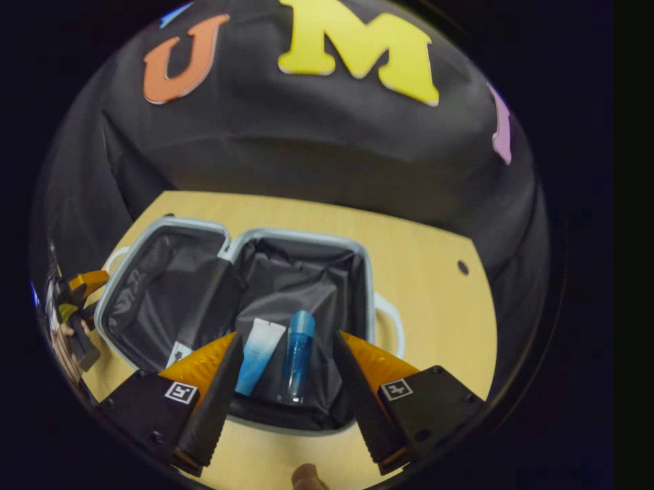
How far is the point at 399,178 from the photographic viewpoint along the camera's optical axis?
1.928 ft

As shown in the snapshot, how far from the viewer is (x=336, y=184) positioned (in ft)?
2.019

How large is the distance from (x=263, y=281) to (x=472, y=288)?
50.3 cm

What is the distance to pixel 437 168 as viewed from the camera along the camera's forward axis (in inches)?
21.50

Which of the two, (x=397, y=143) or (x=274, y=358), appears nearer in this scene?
(x=274, y=358)

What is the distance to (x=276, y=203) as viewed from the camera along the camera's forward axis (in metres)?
0.582

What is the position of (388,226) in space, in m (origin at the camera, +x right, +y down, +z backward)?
(0.165, -0.056, -0.579)

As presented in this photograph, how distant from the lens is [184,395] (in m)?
0.054

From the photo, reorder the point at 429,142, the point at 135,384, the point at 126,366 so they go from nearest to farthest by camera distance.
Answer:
the point at 135,384 → the point at 126,366 → the point at 429,142

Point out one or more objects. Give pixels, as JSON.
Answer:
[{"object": "blue bottle", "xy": [297, 352]}]

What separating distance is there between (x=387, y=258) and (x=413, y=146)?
33.9 cm

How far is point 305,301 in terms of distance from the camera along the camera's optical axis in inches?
13.18

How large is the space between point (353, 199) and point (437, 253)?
0.963 feet

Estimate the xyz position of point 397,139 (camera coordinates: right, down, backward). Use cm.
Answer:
(19.3, -30.5, -49.9)

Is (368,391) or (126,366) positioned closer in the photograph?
(368,391)

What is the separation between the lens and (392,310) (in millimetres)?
383

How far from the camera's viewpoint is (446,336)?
372 mm

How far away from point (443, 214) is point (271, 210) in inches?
20.97
